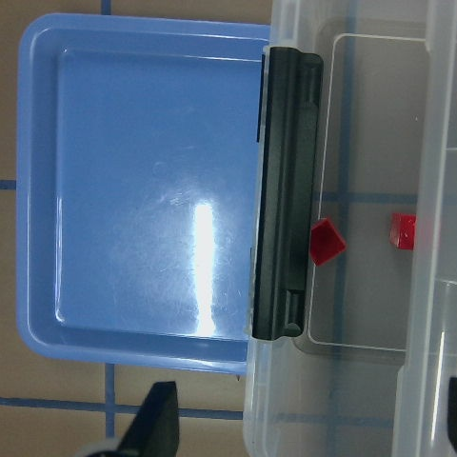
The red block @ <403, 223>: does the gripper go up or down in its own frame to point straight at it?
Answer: Up
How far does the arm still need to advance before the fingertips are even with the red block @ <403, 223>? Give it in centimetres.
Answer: About 24.0 centimeters
